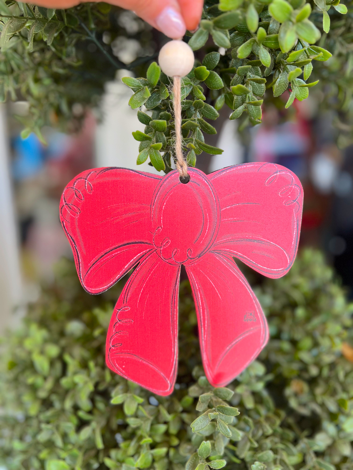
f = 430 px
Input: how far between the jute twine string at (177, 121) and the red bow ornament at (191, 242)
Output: Approx. 5.3 centimetres.
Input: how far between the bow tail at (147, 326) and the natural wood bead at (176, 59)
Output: Approx. 11.9 centimetres.
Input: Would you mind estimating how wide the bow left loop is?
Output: Approx. 4.1 centimetres.
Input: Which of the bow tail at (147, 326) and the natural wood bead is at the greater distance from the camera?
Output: The bow tail.
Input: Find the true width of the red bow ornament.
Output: Approx. 10.6 centimetres.
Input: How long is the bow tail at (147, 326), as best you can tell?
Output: Approx. 6.3 centimetres.
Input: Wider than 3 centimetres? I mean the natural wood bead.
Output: No.
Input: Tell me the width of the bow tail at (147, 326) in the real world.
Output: Approx. 3.1 centimetres.
